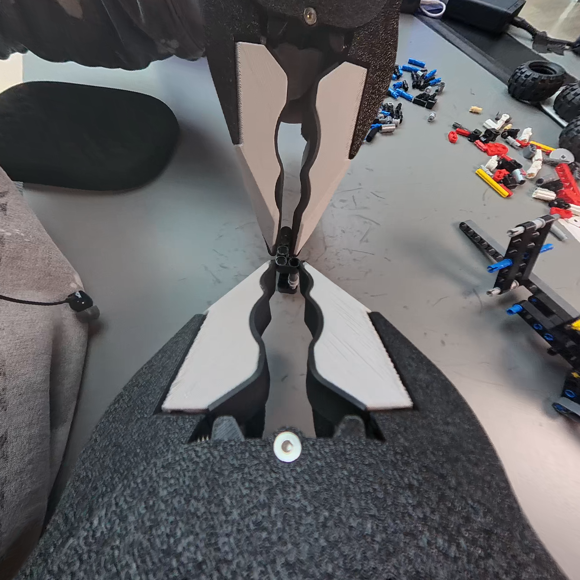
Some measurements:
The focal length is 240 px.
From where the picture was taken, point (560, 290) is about 0.202 metres away.
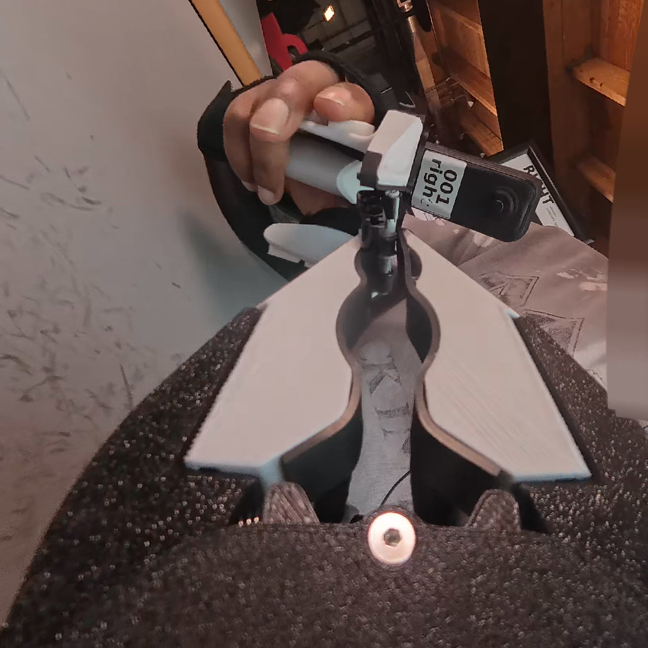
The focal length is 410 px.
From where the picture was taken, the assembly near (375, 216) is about 0.120 metres away.
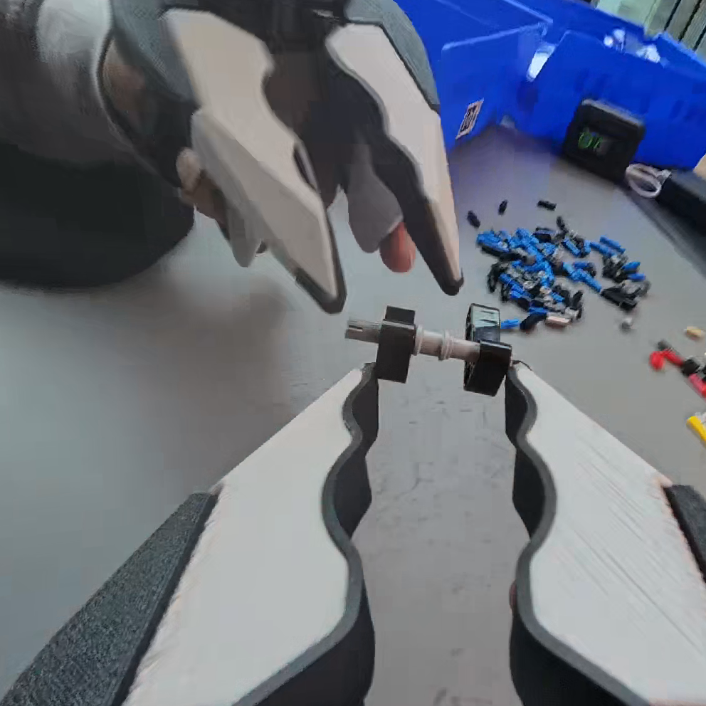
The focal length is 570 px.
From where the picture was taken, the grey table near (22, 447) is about 0.226 metres away.
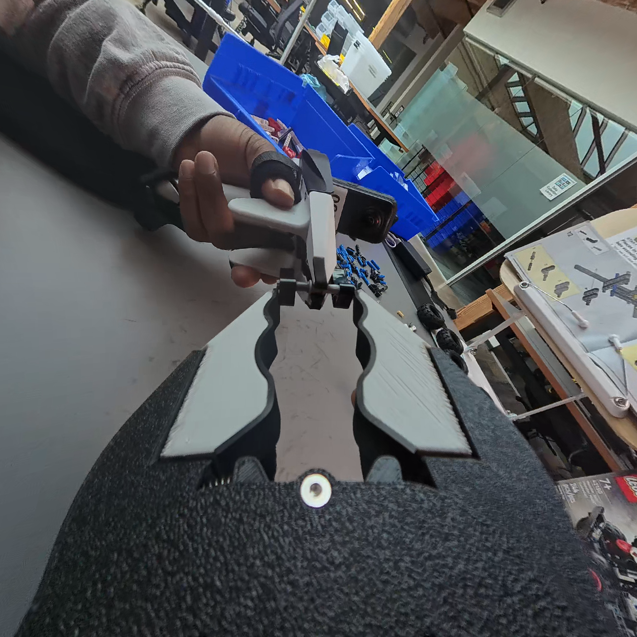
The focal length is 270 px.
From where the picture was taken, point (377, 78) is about 3.671 metres away.
